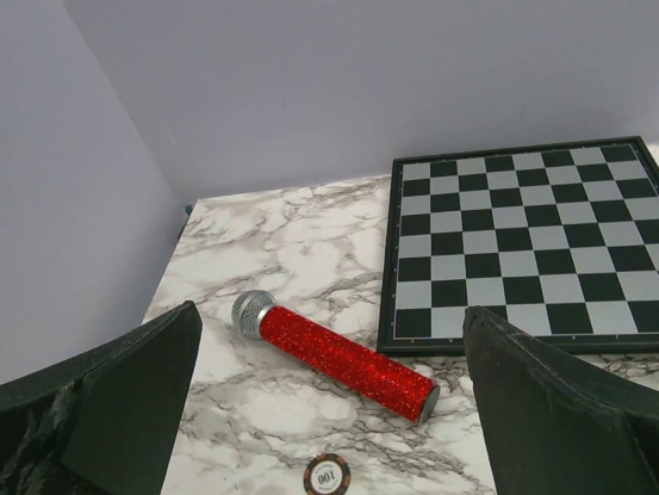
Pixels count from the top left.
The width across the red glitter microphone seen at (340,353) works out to 3.8 centimeters.
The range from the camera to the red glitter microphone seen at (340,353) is 42.7 centimeters.
